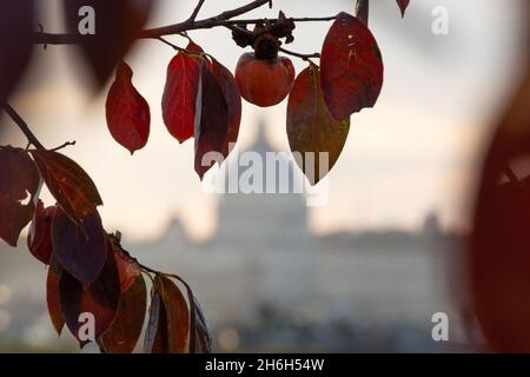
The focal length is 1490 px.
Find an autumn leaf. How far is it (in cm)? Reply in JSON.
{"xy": [313, 126], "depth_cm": 141.6}
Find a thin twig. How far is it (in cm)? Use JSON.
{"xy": [300, 55], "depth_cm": 142.9}
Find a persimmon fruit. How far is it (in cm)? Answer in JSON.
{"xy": [264, 79], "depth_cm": 147.6}
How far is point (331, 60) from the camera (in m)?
1.369
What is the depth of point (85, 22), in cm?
158.2
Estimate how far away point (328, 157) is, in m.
1.422
